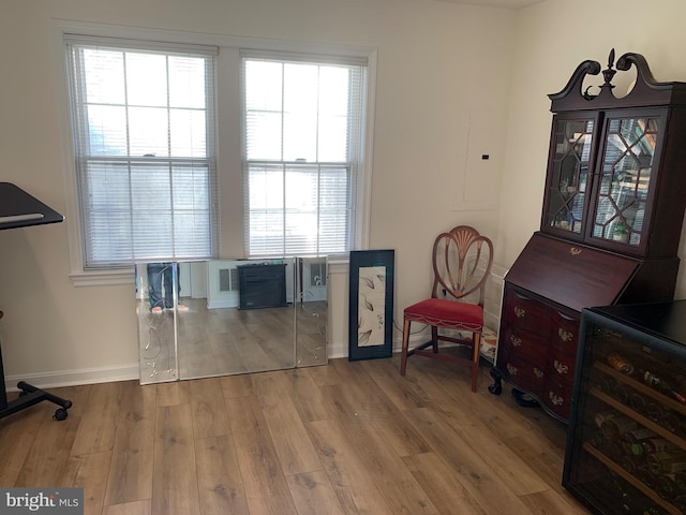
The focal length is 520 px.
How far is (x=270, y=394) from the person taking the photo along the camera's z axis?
3348mm

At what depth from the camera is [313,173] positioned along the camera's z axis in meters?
3.68

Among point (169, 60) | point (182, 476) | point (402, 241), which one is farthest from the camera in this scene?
point (402, 241)

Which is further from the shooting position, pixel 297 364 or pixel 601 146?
pixel 297 364

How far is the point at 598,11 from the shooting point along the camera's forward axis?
10.3 ft

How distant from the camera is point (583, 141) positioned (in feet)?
9.52

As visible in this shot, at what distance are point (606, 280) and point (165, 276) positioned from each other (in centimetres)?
262

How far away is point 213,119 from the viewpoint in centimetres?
339

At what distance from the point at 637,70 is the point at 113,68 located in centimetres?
297

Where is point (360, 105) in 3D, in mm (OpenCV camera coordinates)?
(125, -1074, 3678)

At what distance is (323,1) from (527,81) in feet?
5.12

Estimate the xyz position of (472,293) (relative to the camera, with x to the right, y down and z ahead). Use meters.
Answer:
(1.02, 0.28, 4.11)

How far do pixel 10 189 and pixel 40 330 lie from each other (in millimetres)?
936

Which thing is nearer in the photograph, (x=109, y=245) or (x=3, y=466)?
(x=3, y=466)

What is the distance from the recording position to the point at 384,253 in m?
3.87

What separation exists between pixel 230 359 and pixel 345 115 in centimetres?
189

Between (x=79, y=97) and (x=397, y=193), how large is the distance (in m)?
2.17

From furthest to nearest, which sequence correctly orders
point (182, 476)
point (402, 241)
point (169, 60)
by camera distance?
point (402, 241)
point (169, 60)
point (182, 476)

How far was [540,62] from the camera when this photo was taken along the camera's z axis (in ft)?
11.9

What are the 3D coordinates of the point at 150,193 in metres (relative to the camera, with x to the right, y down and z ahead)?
(-1.25, -0.41, 3.36)

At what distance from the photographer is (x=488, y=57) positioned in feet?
12.6

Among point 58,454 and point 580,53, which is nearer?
point 58,454

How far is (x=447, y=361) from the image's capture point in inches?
143
